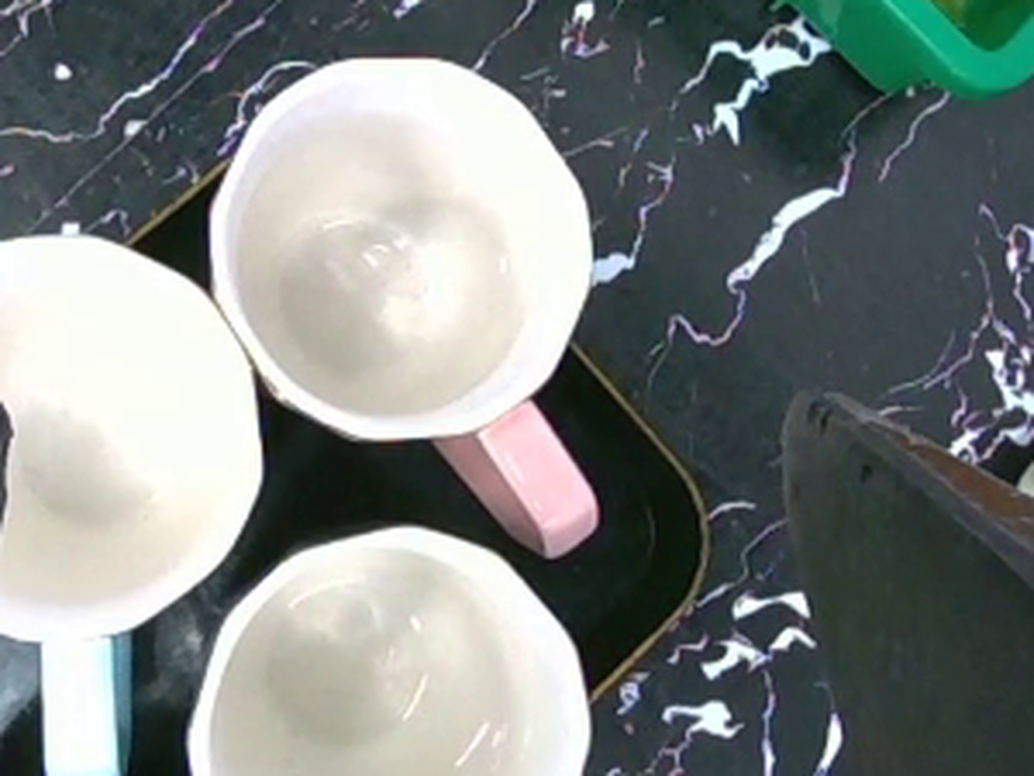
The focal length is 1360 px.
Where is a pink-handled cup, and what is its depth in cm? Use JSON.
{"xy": [401, 246], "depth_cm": 33.0}
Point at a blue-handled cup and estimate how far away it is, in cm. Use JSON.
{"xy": [74, 436], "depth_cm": 28.3}
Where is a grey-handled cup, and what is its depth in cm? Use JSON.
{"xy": [391, 739], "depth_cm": 30.1}
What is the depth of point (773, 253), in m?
0.427
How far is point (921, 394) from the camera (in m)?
0.427
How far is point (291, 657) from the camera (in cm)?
28.9
